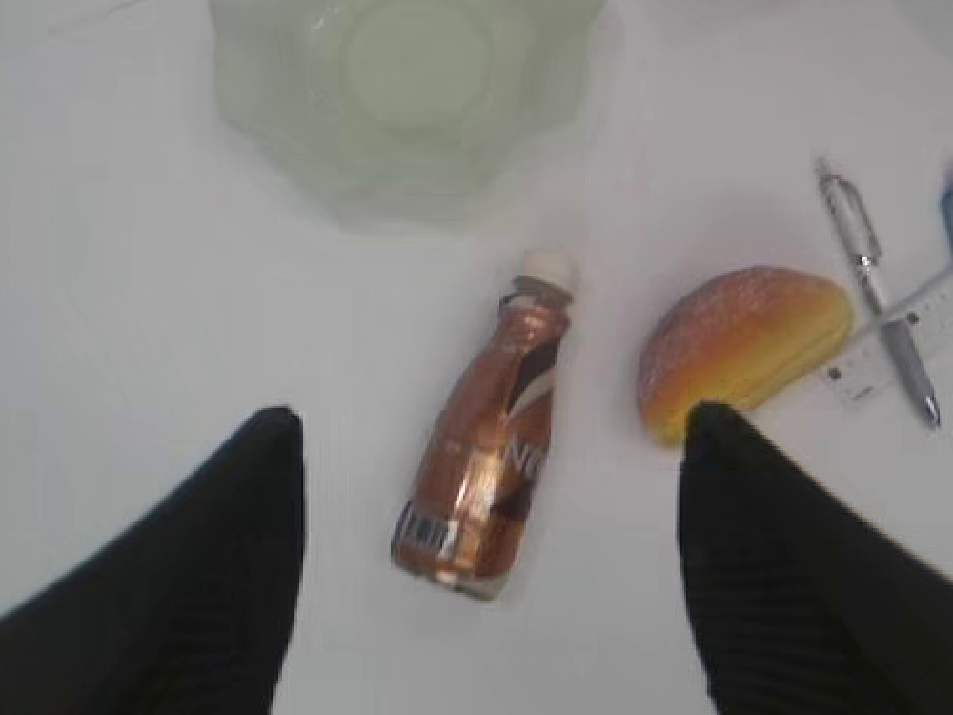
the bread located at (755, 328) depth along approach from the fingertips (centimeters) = 29.1
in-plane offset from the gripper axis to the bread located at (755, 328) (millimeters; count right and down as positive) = (125, 128)
